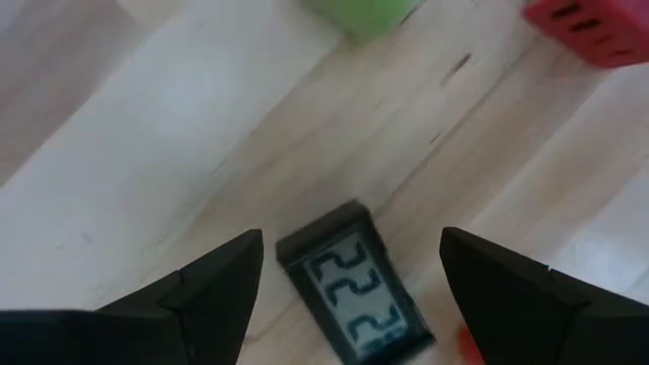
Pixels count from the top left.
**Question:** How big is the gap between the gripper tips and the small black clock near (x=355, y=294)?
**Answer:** ~2.2 cm.

